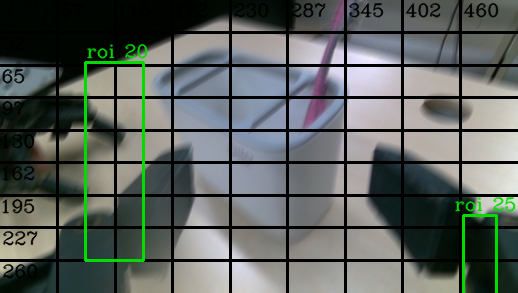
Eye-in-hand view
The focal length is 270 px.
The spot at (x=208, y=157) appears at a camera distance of 21.4 cm.
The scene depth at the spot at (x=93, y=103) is 44.0 cm.
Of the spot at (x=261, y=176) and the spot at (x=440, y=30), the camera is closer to the spot at (x=261, y=176).
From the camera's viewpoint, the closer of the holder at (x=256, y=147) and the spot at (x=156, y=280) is the holder at (x=256, y=147).
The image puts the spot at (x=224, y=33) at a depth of 59.4 cm.
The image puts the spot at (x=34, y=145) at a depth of 32.0 cm.
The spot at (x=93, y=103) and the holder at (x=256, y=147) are 41.0 cm apart.
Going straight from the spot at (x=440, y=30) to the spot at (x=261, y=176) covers 150.6 cm.
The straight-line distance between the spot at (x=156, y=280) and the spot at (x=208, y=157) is 10.5 cm.
